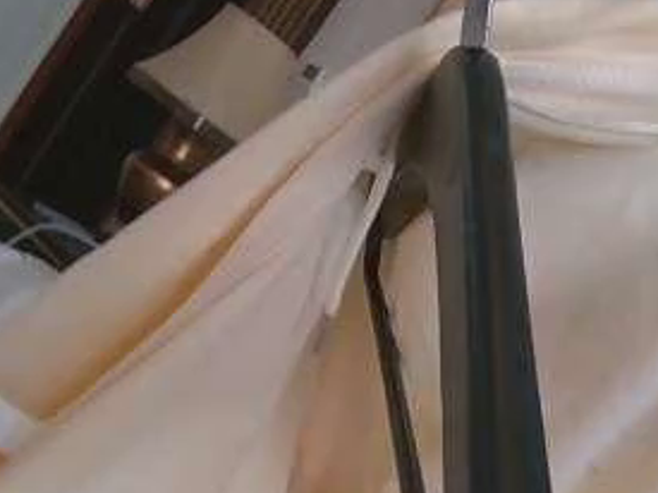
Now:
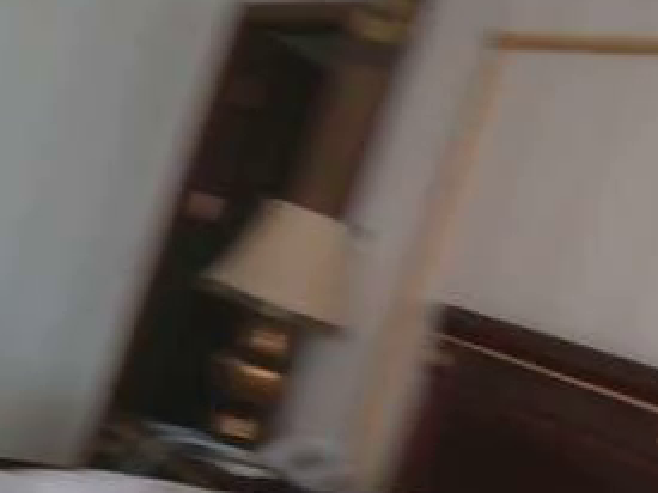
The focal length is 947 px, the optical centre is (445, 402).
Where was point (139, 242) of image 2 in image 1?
[66, 13]
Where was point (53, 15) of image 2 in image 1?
out of view
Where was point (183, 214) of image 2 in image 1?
out of view
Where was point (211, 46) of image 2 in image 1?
out of view
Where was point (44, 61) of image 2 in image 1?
out of view
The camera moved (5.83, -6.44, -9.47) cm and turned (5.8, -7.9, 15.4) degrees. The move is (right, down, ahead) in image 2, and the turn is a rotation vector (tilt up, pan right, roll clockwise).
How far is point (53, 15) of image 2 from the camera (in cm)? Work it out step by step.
Same point in image 1: out of view, so can't triangulate
Depth by eye: about 331.8 cm
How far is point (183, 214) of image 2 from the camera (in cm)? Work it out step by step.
Same point in image 1: out of view, so can't triangulate
Depth by eye: about 373.9 cm
